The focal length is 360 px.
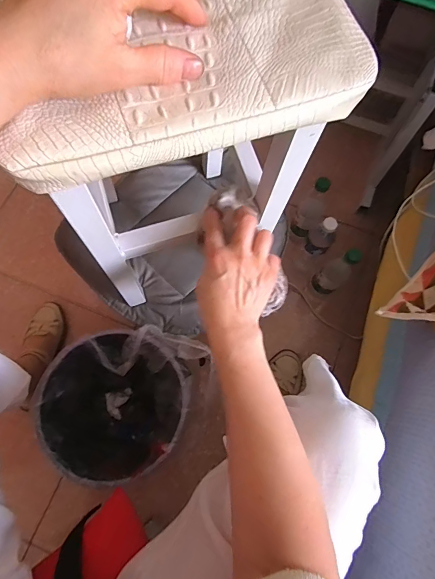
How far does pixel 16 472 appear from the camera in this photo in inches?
31.36

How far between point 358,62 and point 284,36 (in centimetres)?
5.8

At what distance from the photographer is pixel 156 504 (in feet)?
2.614

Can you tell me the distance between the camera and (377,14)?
977 millimetres

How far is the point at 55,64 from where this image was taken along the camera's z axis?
208 mm

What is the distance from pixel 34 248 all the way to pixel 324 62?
36.41 inches

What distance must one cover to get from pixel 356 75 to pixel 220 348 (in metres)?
0.258

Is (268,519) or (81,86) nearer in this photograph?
(81,86)

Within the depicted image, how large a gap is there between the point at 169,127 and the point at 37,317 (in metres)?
0.776

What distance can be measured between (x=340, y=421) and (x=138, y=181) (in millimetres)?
561

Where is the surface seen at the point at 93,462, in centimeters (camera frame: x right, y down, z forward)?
(-22.5, 31.5, 66.1)

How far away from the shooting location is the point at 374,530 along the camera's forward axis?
1.596ft

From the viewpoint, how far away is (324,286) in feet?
2.905

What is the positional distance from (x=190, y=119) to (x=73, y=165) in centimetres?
8.4

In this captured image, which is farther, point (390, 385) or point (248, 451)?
point (390, 385)

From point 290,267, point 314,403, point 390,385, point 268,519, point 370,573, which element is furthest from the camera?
point 290,267

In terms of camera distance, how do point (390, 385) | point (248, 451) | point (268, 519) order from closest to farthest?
1. point (268, 519)
2. point (248, 451)
3. point (390, 385)

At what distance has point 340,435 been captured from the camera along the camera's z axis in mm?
366

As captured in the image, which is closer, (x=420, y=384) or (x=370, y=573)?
(x=370, y=573)

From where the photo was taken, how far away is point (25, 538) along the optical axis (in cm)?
77.2

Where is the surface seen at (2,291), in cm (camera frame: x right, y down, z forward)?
(-56.2, 0.6, 94.9)

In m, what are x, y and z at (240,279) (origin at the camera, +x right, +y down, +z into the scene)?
(0.025, -0.011, 0.396)

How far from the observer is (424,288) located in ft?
1.924
